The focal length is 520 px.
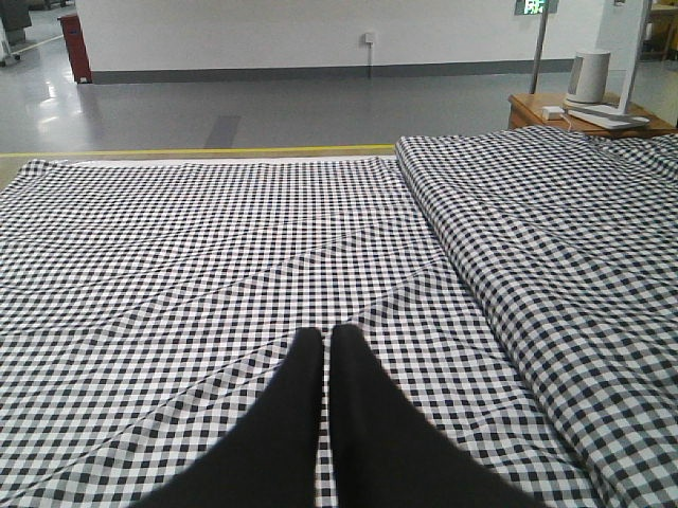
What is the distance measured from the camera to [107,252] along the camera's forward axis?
3.525 feet

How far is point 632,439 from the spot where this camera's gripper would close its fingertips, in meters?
0.555

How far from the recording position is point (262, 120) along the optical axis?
12.476 feet

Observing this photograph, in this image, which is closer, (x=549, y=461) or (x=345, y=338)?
(x=345, y=338)

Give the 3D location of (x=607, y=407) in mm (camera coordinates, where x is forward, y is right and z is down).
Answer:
(582, 307, 193)

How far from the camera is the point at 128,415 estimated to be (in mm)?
686

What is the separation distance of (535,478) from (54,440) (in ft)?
1.877

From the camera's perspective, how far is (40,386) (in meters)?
0.736

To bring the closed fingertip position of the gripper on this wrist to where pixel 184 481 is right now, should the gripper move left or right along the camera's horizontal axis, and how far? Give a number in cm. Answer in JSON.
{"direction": "left", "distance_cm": 1.7}

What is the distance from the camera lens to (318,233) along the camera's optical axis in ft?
3.669

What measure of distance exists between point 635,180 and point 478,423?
2.351 feet

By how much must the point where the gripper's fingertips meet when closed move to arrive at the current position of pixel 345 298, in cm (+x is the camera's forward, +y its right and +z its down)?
(78.8, 3.1, 8.5)

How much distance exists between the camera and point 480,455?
2.035 feet

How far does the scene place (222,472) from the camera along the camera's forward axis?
64 millimetres

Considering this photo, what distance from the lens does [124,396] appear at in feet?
2.349

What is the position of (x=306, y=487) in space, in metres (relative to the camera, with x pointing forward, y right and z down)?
(0.063, -0.003, 0.031)

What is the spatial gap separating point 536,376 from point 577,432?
0.097m

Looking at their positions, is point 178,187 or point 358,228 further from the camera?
point 178,187

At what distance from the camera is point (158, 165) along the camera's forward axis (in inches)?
59.43

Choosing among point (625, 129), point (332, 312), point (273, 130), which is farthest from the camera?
point (273, 130)

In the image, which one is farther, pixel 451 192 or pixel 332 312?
pixel 451 192

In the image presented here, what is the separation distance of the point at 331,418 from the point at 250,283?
86.9cm

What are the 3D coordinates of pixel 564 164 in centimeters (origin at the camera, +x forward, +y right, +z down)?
(118.8, 53.1, -15.5)

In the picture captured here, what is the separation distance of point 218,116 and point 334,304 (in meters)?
3.280

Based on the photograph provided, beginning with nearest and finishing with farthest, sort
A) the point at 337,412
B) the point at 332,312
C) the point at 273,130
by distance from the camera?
the point at 337,412 → the point at 332,312 → the point at 273,130

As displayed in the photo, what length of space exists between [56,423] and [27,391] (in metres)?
0.090

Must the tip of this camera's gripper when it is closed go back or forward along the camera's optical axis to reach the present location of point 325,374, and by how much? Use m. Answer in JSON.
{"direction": "back", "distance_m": 0.025}
